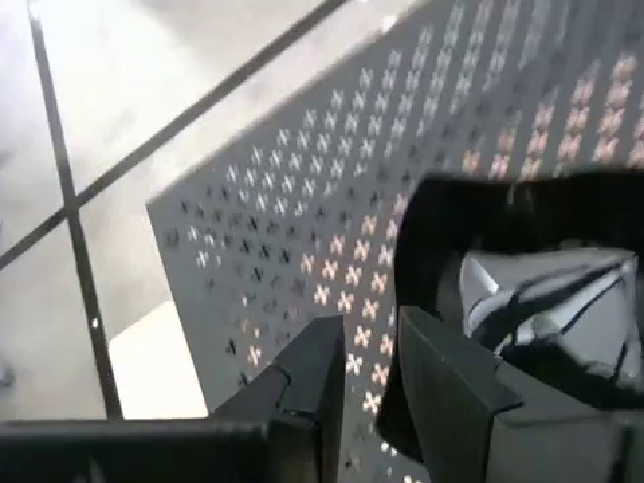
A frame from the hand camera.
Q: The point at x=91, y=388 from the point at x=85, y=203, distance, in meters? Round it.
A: 0.76
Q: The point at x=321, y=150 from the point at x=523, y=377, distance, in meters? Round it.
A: 0.15
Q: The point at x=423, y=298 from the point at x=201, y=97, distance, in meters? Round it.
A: 1.71
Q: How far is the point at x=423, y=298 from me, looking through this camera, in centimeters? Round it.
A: 16
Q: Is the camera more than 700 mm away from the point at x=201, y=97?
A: Yes
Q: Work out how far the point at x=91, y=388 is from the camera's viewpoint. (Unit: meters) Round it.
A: 1.51
